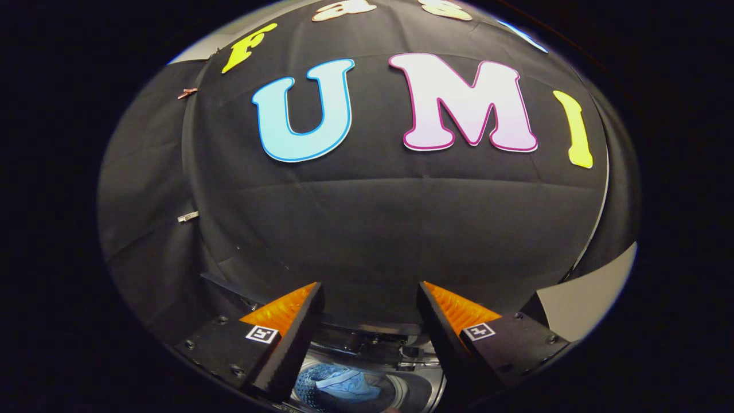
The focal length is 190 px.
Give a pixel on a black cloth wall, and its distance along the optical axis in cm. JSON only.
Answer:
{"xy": [390, 229], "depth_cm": 45.8}

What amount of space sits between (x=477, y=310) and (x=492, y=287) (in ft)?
1.730

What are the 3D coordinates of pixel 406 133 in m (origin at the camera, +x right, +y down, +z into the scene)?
(0.073, -0.199, 0.364)

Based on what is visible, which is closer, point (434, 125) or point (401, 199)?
point (434, 125)

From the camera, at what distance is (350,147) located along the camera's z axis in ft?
1.306

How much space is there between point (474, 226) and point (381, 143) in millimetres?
314

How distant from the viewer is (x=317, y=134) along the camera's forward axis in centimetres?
39.7

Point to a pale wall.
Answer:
(585,304)

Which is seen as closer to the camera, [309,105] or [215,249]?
[309,105]

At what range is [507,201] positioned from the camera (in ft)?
1.211

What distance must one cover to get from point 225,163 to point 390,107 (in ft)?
1.835

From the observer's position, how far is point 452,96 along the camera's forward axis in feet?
1.001

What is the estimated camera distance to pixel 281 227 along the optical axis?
0.523 metres

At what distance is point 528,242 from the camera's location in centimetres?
38.8

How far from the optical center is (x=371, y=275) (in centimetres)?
52.7

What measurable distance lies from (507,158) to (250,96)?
0.742 m

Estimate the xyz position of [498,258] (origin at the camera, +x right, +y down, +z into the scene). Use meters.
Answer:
(0.351, 0.141, 0.425)

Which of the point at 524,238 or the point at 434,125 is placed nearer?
the point at 434,125

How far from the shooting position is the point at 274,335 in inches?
2.49
